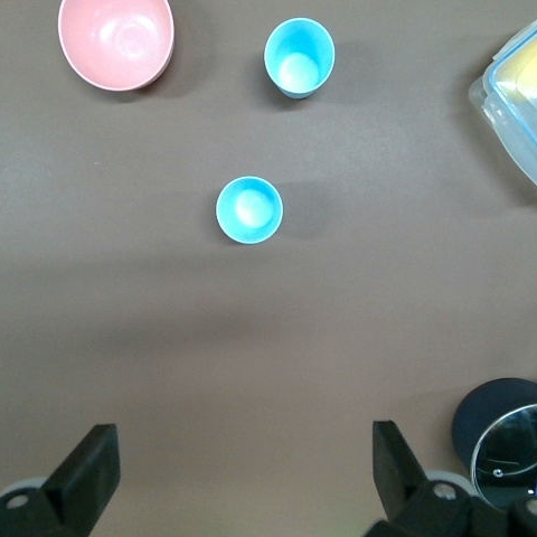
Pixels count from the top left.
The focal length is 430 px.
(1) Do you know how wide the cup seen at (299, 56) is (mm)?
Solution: About 82 mm
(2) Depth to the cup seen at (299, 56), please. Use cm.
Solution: About 53.7 cm
